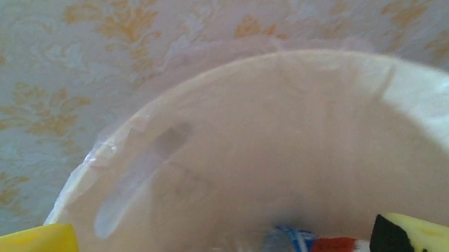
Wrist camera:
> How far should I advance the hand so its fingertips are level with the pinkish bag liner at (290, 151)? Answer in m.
0.156 m
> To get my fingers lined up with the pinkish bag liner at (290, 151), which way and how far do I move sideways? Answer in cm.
Right by 5.4 cm
